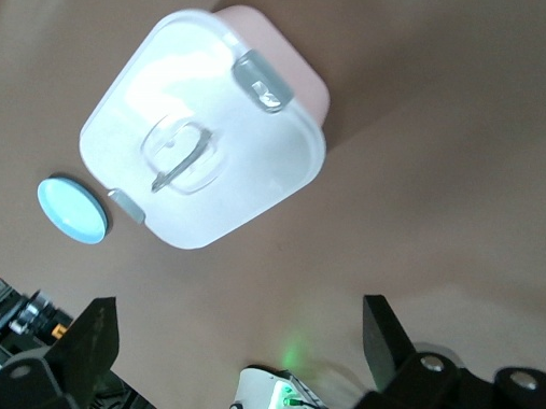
Q: How big is the gap between the gripper tips and the box at 245,184? Give it in cm. Round it.
A: 34
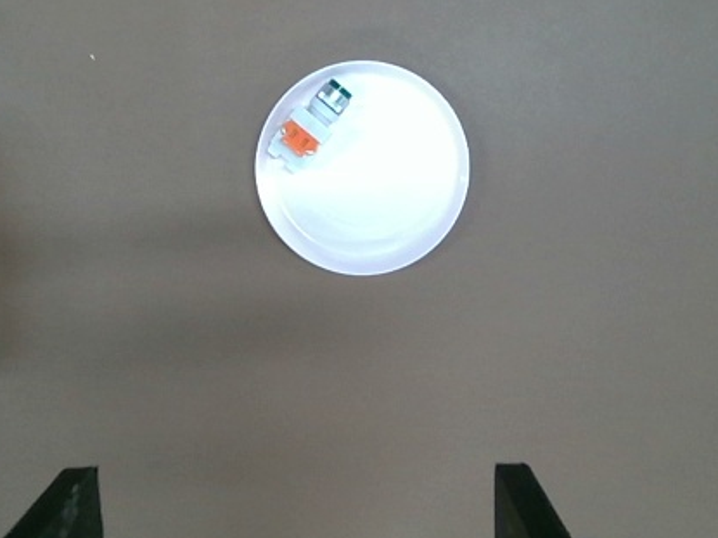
Q: How big is the gap between the gripper tips and the plate at 390,189? Give it in cm. Round it.
A: 44
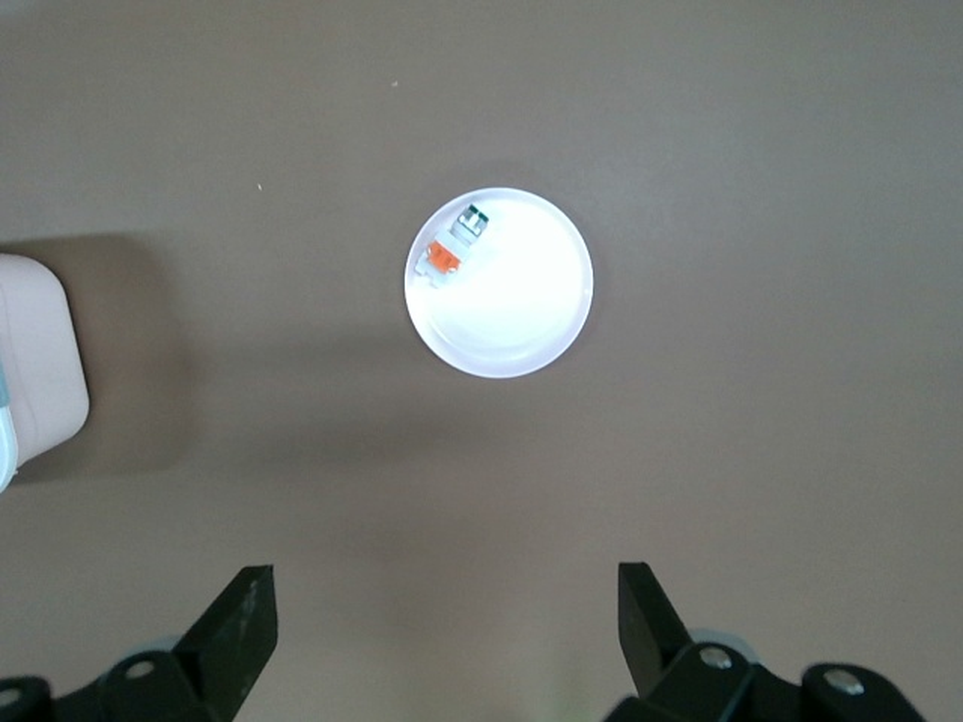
Q: How big is the gap between the gripper tips and the pink plate at 519,324? Give it in cm. Round it.
A: 44
